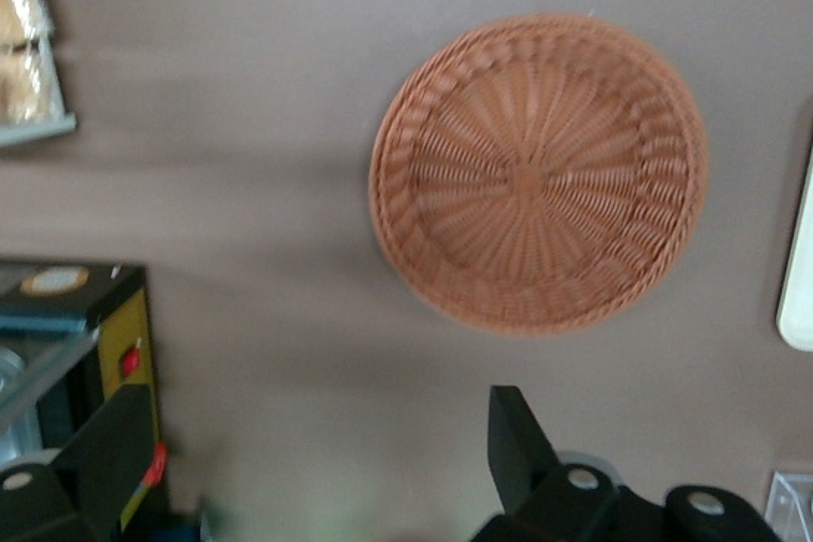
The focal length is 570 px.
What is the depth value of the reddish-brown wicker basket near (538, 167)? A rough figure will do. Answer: 55 cm
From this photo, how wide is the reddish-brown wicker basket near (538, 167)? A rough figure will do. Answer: 29 cm
